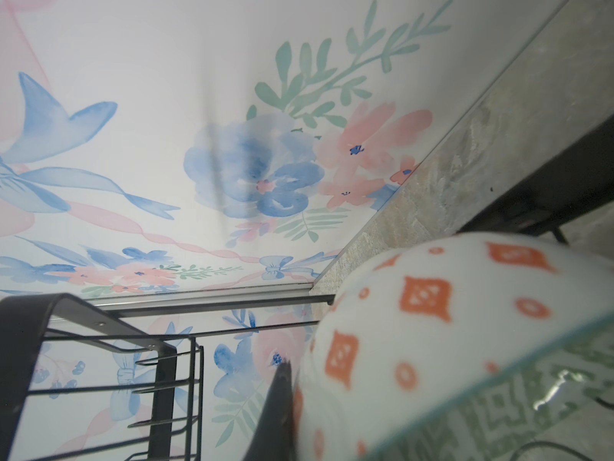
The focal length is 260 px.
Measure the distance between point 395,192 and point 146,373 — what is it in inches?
22.44

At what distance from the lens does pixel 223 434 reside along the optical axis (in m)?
0.504

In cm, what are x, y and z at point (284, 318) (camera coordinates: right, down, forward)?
(-5.7, 19.8, 61.8)

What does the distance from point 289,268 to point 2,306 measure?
0.440 meters

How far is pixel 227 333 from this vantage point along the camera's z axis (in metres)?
0.574

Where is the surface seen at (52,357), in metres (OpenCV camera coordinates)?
(-0.498, 0.231, 0.485)

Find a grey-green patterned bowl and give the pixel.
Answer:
(469, 339)

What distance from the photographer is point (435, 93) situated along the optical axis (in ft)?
0.646

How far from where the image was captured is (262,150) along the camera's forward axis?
0.749 feet

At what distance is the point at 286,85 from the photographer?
17.7cm

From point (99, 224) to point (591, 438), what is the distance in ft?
1.409

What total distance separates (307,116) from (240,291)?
0.468m

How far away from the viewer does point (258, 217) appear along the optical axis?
0.329 meters

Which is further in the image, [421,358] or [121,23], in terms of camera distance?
[121,23]

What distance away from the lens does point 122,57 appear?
0.489ft

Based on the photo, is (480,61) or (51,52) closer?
(51,52)

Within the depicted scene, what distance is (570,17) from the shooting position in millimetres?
137

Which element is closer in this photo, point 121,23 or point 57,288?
point 121,23
